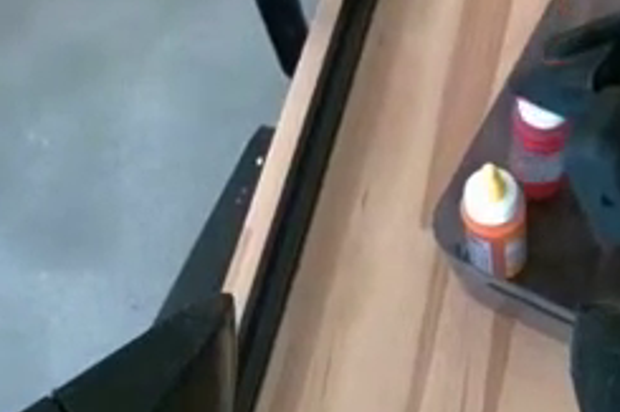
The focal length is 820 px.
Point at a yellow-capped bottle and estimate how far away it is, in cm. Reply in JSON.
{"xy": [494, 218], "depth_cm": 43.9}
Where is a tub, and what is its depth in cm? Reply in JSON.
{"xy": [547, 284], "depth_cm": 47.9}
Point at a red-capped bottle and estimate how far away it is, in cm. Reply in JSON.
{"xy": [542, 140], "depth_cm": 46.0}
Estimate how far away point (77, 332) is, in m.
1.482
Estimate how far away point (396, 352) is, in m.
0.499
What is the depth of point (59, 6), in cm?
183.7
